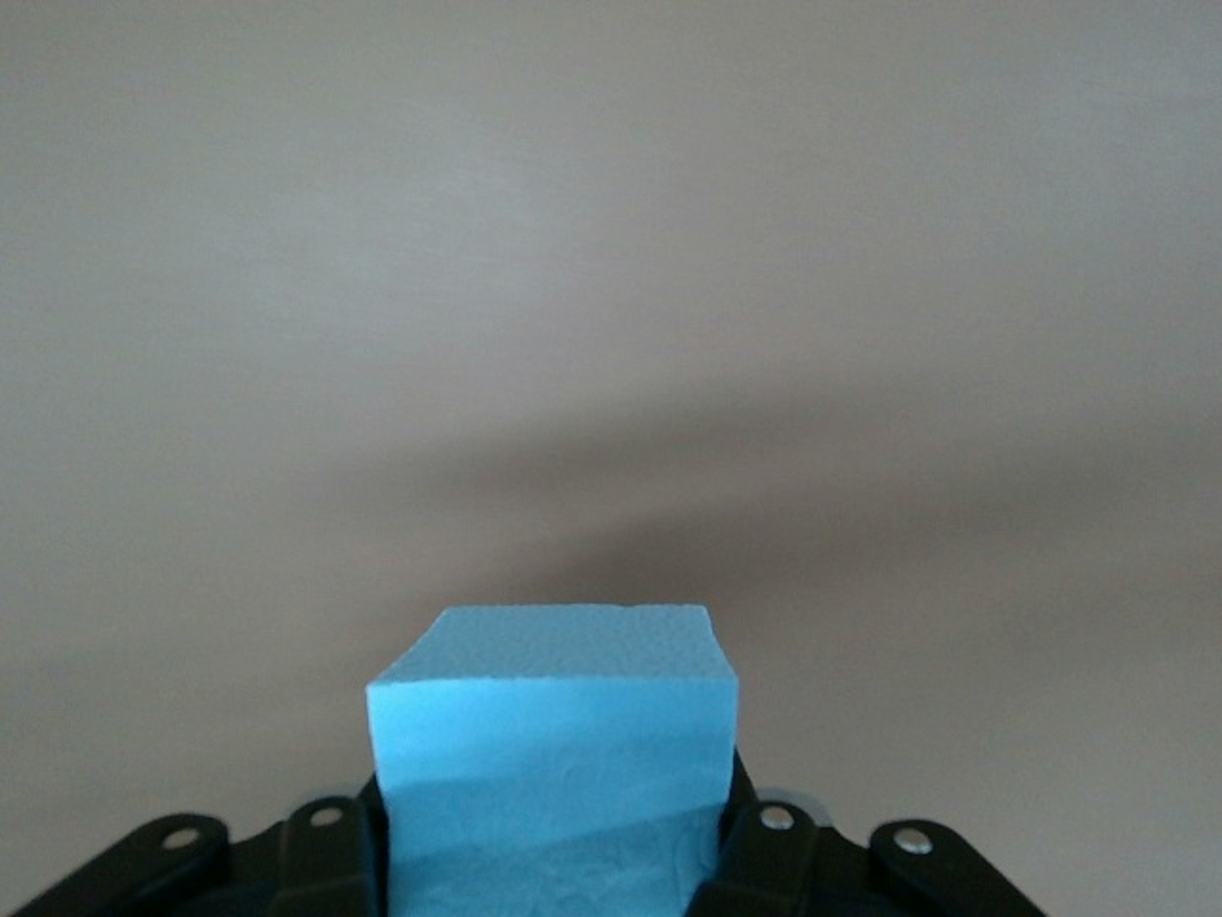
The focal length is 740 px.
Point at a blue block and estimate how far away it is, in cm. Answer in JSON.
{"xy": [554, 740], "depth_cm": 11.7}
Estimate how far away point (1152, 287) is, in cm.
34.2
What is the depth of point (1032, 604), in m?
0.373
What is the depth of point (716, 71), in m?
0.308
